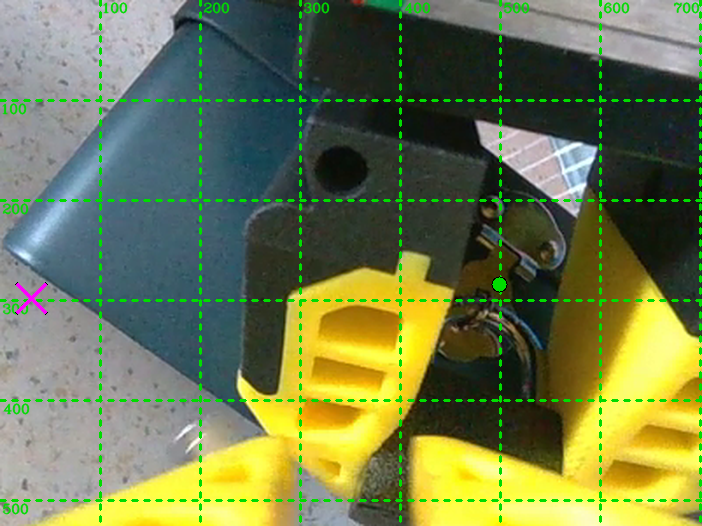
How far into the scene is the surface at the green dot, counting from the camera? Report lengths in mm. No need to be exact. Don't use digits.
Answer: one hundred thirty-four millimetres
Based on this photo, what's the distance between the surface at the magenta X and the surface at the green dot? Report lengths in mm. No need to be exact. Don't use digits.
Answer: one hundred sixty-three millimetres
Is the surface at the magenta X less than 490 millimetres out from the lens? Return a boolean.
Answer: true
